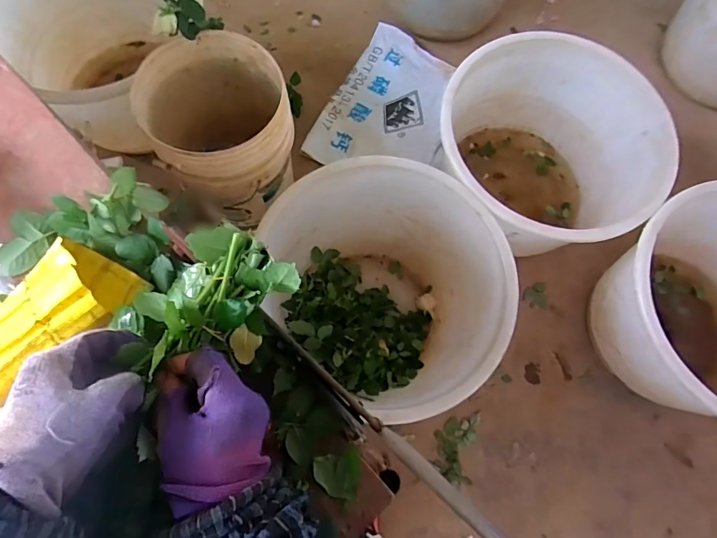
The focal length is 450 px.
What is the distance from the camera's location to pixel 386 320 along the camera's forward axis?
3.923ft

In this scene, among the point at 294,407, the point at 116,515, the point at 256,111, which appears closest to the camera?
the point at 116,515

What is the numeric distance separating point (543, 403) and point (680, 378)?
0.361 m

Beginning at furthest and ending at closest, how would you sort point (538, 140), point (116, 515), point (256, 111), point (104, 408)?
point (538, 140), point (256, 111), point (116, 515), point (104, 408)

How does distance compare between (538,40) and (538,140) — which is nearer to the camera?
(538,40)

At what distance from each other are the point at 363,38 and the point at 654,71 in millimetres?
953

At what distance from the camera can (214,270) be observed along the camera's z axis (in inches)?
14.29

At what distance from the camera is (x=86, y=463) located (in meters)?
0.261

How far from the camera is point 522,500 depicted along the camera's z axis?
3.777ft

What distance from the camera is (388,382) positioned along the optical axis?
113.2 centimetres

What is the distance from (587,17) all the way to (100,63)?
1.753m

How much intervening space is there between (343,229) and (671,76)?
111.4 cm

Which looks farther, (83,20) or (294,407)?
(83,20)

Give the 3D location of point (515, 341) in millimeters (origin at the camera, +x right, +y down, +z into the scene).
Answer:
(440, 201, 1246)

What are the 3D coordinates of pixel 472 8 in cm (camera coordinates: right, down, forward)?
(36.3, -82.7, 141.2)

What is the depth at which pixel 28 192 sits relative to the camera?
464 mm

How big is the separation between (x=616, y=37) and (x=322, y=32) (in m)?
1.061

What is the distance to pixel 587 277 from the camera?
118.9 centimetres

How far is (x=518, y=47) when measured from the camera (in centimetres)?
104.3

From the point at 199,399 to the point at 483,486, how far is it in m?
1.052

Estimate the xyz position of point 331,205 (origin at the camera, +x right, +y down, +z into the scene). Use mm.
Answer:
(-65, -150, 1058)

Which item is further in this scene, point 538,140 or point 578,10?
point 578,10

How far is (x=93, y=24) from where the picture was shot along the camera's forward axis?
1321 millimetres
